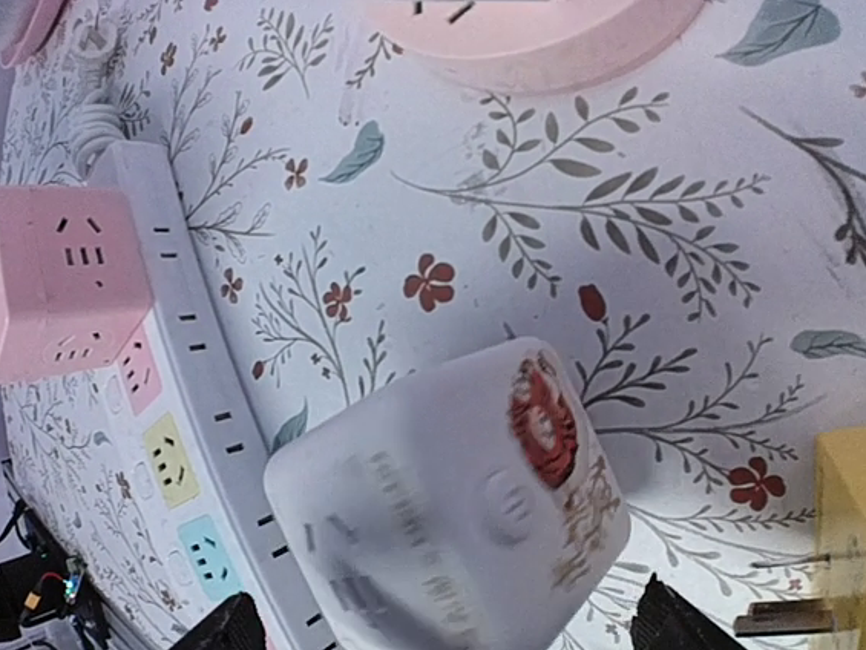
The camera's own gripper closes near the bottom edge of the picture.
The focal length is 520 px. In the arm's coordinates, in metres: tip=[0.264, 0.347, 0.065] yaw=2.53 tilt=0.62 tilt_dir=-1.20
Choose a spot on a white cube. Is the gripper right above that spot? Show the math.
White cube: at (448, 505)
Where the gripper would land: (449, 623)
Offset right in the image ≈ 0.003 m
Offset up in the image ≈ 0.028 m
Image right, in the arm's axes = (cos(yaw), sin(yaw)) = (cos(2.53), sin(2.53)) = (-0.819, 0.574)
Image up, in the arm's axes = (-sin(yaw), cos(yaw)) = (-0.574, -0.819)
Move = offset right × image right + offset up × image up = 0.003 × (-0.819, 0.574) + 0.028 × (-0.574, -0.819) = (-0.019, -0.021) m
Goal = tip + move = (0.264, 0.347) + (-0.019, -0.021) = (0.245, 0.326) m
Distance to move = √((-0.019)² + (-0.021)²) = 0.028 m
Lined up (within 0.02 m)? 0.028 ≥ 0.02, so no
